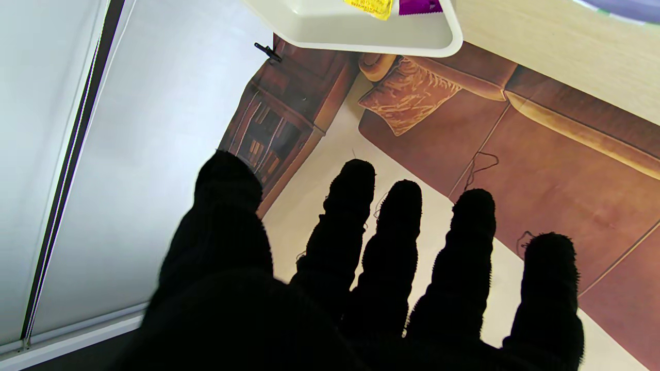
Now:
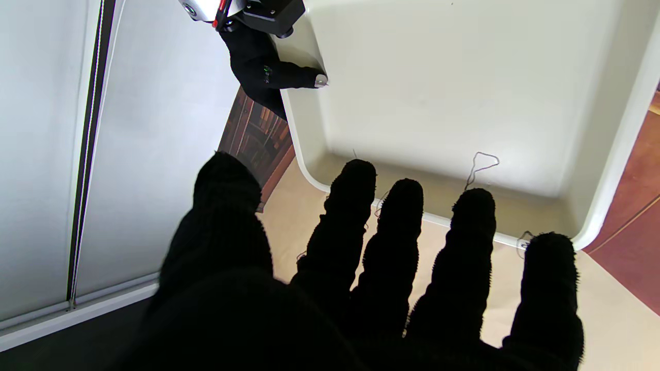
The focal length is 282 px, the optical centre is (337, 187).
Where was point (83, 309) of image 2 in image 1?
[39, 349]
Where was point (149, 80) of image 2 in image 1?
[139, 112]
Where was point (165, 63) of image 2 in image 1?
[157, 96]
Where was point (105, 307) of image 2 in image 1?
[65, 348]
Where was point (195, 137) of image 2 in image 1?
[181, 169]
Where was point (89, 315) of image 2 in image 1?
[45, 357]
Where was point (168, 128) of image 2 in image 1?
[154, 159]
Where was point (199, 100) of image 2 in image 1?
[189, 132]
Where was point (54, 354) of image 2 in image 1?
out of view
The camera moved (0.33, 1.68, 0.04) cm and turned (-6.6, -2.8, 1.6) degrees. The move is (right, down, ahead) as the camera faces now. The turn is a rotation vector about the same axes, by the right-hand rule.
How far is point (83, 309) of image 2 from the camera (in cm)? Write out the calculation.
In image 1: (39, 349)
Lens distortion: too large to triangulate
Estimated depth ≈ 171.2 cm
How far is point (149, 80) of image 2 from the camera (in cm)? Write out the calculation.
In image 1: (139, 112)
Lens distortion: small
Without the rotation = (139, 112) rotated by (6.6, 2.8, -1.6) degrees = (150, 85)
Disparity in y = 85 - 80 = 5 px, too small to triangulate
Estimated depth ≈ 102.3 cm
